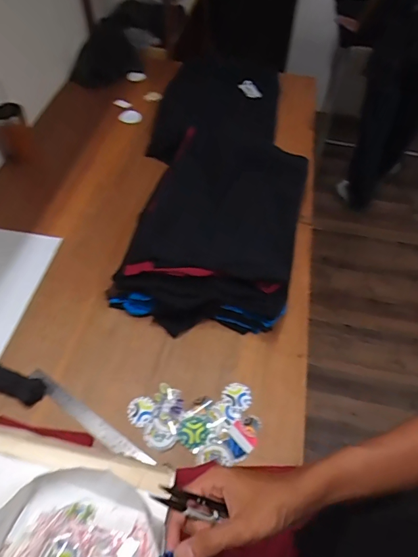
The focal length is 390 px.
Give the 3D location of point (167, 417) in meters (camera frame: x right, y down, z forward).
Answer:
(-0.077, 0.257, 0.715)

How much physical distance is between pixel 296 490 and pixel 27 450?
1.208 ft

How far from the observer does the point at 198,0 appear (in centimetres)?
184.2

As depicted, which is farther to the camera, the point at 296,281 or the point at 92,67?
the point at 92,67

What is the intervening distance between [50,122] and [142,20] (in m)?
0.701

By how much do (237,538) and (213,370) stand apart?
1.413 feet

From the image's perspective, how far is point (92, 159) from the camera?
116.2 centimetres

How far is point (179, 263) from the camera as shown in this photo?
749 mm

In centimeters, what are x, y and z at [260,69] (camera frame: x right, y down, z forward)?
(17.1, -69.1, 128.2)

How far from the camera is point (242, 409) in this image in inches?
28.98

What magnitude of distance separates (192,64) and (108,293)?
3.182ft

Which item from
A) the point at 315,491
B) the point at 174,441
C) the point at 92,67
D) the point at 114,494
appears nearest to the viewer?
the point at 315,491

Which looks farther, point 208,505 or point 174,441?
point 174,441

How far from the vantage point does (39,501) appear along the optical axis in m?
0.481

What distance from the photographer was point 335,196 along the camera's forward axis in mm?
2249

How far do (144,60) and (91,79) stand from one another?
0.270m

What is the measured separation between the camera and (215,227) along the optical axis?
87.9 centimetres

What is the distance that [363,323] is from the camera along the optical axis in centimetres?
175.3

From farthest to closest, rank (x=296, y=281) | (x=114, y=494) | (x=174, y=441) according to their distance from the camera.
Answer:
(x=296, y=281) > (x=174, y=441) > (x=114, y=494)

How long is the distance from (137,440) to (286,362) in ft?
1.071

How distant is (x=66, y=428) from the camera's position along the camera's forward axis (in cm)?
70.6

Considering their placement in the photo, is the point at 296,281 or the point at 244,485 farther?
the point at 296,281

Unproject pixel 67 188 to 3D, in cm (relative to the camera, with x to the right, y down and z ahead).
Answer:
(-41.4, -26.4, 113.2)
